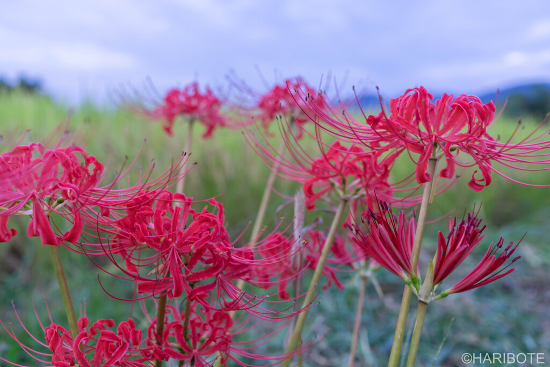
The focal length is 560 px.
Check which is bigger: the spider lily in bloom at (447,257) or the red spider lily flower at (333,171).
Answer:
red spider lily flower
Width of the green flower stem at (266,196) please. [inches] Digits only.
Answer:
0.4
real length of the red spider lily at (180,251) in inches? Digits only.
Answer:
6.7
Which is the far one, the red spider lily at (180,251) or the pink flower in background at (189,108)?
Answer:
pink flower in background
